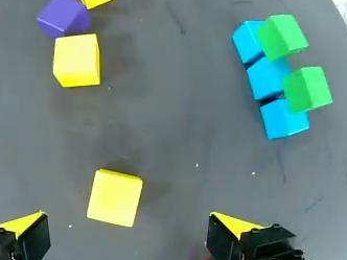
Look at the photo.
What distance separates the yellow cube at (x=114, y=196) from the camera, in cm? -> 12.5 centimeters.
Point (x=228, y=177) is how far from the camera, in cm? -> 17.5 centimeters.
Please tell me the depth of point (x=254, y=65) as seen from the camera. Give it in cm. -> 18.3 centimeters.
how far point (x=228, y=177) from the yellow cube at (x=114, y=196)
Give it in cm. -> 9.5 centimeters.
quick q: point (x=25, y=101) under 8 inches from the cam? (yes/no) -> Yes.
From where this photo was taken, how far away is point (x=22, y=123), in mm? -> 145 millimeters.
